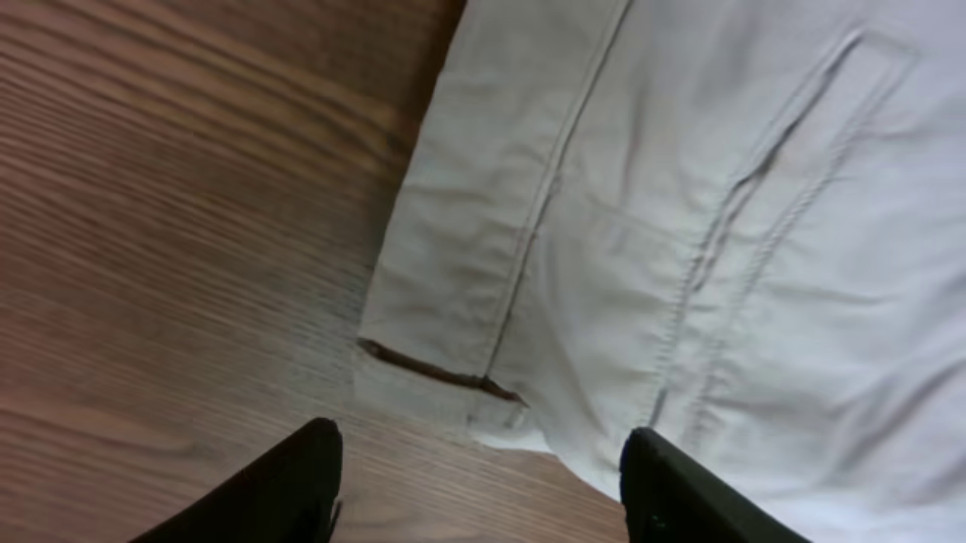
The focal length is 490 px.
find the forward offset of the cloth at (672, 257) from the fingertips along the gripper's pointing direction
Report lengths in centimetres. 8.3
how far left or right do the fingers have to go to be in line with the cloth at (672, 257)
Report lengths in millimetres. 65 right
